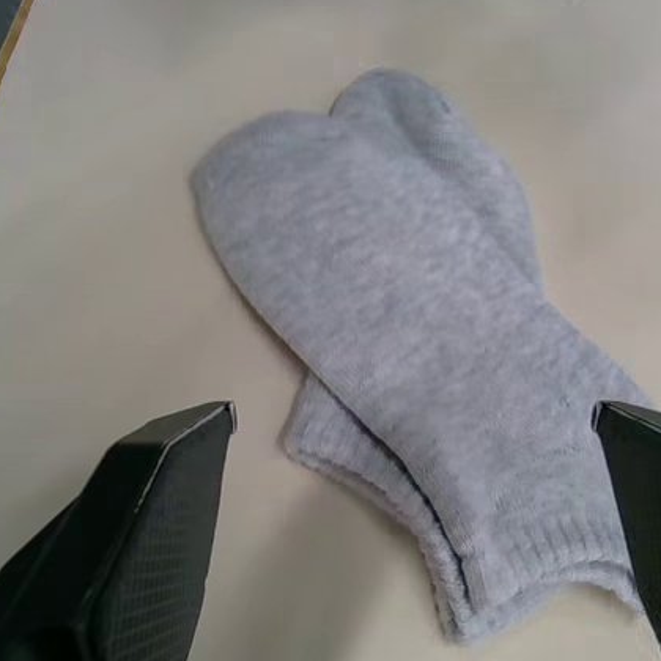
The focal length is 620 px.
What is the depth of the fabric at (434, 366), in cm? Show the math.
True size ≈ 15.8 cm
Edges: (284, 114), (564, 585)
Size in pixels = √((564 − 284)² + (585 − 114)²) = 548 px
Distance from the camera = focal length × true size / size in pixels = 620 × 15.8 / 548 = 17.9 cm
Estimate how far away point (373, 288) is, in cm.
16.9
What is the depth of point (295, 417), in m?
0.156
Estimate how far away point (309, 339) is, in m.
0.162
